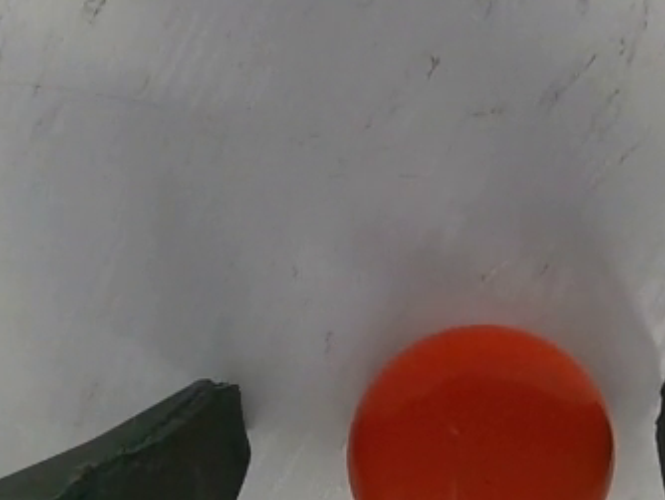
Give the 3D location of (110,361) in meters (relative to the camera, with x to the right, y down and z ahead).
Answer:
(-0.042, 0.022, 0.155)

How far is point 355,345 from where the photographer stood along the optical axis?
0.150 metres

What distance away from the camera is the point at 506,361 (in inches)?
5.17

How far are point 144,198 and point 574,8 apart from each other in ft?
0.274

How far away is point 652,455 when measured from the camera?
0.148 m

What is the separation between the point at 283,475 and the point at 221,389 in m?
0.027

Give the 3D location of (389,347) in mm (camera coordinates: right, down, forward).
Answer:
(11, 19, 149)

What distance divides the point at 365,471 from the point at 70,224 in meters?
0.070

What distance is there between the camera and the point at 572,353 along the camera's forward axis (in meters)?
0.146

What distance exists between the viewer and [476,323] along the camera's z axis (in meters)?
0.146

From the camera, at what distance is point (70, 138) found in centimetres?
14.7

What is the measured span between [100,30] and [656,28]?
0.317ft

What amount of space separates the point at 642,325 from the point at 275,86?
0.081 m

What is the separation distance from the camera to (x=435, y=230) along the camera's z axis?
144mm

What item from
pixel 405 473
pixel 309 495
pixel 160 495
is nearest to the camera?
pixel 160 495

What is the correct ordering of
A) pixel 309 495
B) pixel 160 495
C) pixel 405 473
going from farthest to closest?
pixel 309 495 > pixel 405 473 > pixel 160 495

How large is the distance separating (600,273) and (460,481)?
4.7cm

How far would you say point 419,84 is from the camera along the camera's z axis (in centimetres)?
13.9

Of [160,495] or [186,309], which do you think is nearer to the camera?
[160,495]

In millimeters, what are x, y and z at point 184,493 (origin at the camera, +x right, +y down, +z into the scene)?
(-22, 37, 122)

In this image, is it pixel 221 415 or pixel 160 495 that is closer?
pixel 160 495

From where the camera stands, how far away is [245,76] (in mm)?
142

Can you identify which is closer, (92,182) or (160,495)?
(160,495)
